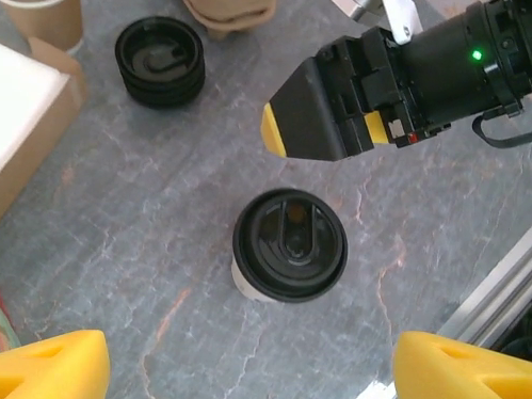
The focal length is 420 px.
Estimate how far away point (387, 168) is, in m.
0.495
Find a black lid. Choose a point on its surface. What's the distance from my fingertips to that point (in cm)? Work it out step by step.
Where the fingertips would meet: at (250, 350), depth ≈ 9.4 cm
Black lid: at (159, 50), depth ≈ 44.8 cm
Ahead = object depth - fingertip depth = 44.8 - 9.4 = 35.4 cm
Right of the fingertips ≈ -9.3 cm
Down from the fingertips ≈ -19.0 cm
Straight-line distance = √(ahead² + right² + down²) = √(35.4² + (-9.3)² + (-19.0)²) = 41.2 cm
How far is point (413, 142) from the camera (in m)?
0.251
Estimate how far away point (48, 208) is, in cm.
40.9
